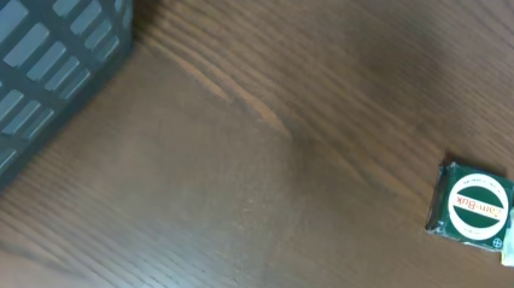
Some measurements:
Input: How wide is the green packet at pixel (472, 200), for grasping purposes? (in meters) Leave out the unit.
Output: 0.065
